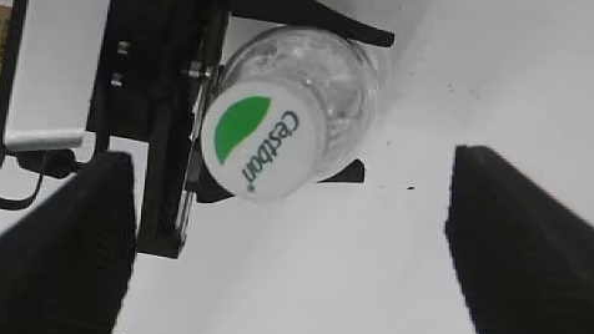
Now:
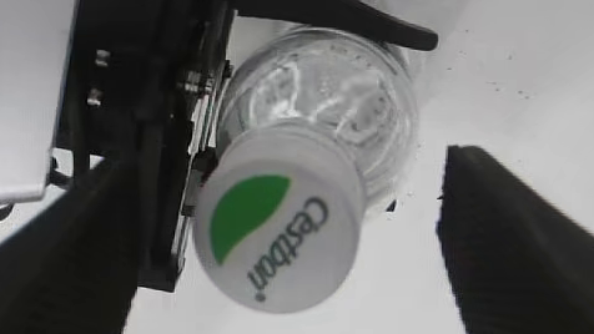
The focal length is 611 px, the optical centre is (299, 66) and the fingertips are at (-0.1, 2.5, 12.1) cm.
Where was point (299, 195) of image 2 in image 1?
[277, 110]
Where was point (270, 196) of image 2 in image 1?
[257, 112]
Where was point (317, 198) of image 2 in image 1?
[291, 112]
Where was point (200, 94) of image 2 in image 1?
[201, 79]
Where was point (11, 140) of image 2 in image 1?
[63, 93]
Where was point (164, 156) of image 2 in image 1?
[171, 134]
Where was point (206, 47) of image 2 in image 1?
[205, 47]
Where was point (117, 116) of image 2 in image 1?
[134, 98]
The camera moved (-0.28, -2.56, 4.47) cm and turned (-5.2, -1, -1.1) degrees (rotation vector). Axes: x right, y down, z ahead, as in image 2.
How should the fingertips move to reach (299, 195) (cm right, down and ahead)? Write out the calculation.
Match in image 1: (277, 110)
Lens distortion: small
Without the rotation = (277, 110) rotated by (5.2, 1, 1.1) degrees = (287, 54)
Shift in y = 54 - 195 = -141 px
Pixels from centre = 54 - 66 = -12 px
Depth = (focal length · move down - pixels from centre · move ahead) / shift = (611 · (-2.56) - (-12) · 4.47) / (-141) = (-1564.16 - (-53.64)) / (-141) = -1510.52 / (-141) = 10.7 cm
Right of the camera = (x - centre x) · depth / focal length = (299 - 299) · 10.7 / 611 = 0.0 cm
Down from the camera = (y - centre y) · depth / focal length = (195 - 66) · 10.7 / 611 = 2.3 cm
Offset = (right, down, depth) - fingertips = (0.0, 2.3, 10.7) - (-0.1, 2.5, 12.1) = (0.1, -0.2, -1.4) cm
Would the fingertips close on that exact spot? yes
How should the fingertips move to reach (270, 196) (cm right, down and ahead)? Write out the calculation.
Match in image 1: (257, 112)
Lens distortion: small
Without the rotation = (257, 112) rotated by (5.2, 1, 1.1) degrees = (267, 56)
Shift in y = 56 - 196 = -140 px
Pixels from centre = 56 - 66 = -10 px
Depth = (focal length · move down - pixels from centre · move ahead) / shift = (611 · (-2.56) - (-10) · 4.47) / (-140) = (-1564.16 - (-44.7)) / (-140) = -1519.46 / (-140) = 10.9 cm
Right of the camera = (x - centre x) · depth / focal length = (270 - 299) · 10.9 / 611 = -0.5 cm
Down from the camera = (y - centre y) · depth / focal length = (196 - 66) · 10.9 / 611 = 2.3 cm
Offset = (right, down, depth) - fingertips = (-0.5, 2.3, 10.9) - (-0.1, 2.5, 12.1) = (-0.4, -0.2, -1.2) cm
Would the fingertips close on that exact spot? yes
